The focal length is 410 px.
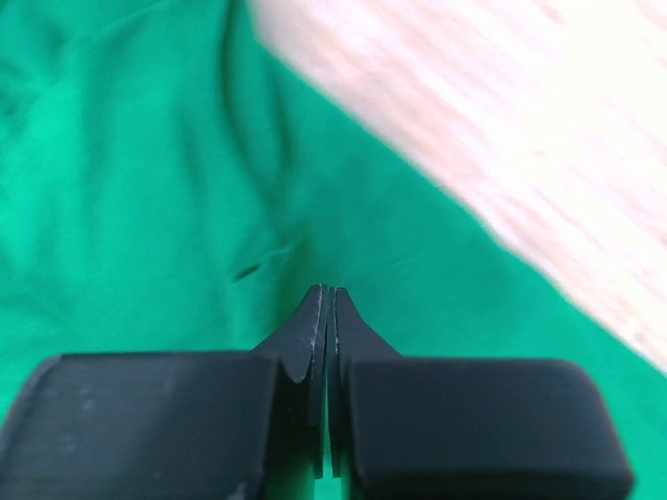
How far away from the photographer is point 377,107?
0.570 feet

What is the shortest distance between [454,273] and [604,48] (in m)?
0.116

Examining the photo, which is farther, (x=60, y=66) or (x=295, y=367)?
(x=60, y=66)

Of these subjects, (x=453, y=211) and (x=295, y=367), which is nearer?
(x=295, y=367)

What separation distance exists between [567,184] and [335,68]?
11.1 centimetres

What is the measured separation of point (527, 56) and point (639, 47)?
0.155 feet

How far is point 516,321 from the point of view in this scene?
171 mm

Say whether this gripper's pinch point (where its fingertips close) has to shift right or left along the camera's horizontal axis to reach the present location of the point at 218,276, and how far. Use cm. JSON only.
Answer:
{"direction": "left", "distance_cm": 4.5}

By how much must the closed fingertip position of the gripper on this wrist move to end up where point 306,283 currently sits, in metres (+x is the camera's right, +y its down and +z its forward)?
(-0.009, -0.004, 0.020)

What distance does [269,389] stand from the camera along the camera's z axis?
0.120 feet

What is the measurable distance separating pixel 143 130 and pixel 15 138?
5.3 centimetres

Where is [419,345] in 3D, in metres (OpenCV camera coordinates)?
(0.036, 0.041, 0.172)

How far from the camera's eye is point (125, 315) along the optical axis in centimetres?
16.6

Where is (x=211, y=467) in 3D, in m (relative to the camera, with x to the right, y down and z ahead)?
(-0.009, 0.016, 0.030)

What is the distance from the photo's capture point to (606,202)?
0.173 metres

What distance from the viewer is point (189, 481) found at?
0.029 meters

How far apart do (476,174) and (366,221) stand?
52 millimetres

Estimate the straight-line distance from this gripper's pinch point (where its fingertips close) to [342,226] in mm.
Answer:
36

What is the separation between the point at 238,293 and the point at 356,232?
0.180ft

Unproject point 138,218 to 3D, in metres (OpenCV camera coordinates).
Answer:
(-0.081, -0.013, 0.167)

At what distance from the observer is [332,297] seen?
13.2 cm

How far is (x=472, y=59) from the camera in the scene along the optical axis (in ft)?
0.568

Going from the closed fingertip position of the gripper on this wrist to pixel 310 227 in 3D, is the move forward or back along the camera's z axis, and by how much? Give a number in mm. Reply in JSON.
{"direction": "forward", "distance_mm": 22}

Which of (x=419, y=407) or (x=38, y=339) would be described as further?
(x=38, y=339)

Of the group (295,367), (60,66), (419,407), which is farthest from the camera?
(60,66)

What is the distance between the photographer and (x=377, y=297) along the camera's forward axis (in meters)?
0.172

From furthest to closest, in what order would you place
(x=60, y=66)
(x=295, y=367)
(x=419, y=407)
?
(x=60, y=66) → (x=295, y=367) → (x=419, y=407)
